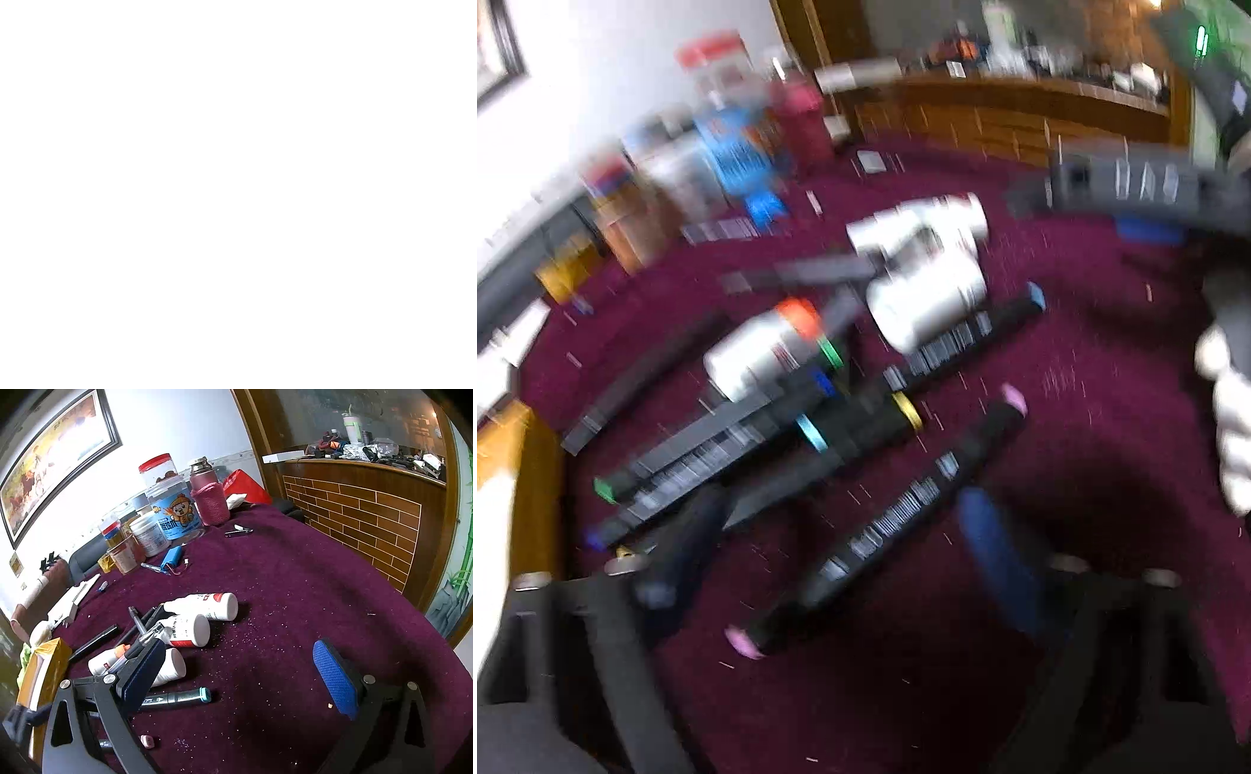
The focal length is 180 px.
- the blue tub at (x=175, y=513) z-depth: 14.1 in
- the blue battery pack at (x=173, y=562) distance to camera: 13.1 in
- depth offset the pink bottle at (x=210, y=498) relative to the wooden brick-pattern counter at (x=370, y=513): -6.6 in
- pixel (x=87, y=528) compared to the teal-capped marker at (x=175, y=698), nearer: the teal-capped marker at (x=175, y=698)
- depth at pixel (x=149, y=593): 11.7 in
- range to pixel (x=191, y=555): 13.8 in
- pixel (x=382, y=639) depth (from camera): 4.7 in
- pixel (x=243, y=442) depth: 51.6 in
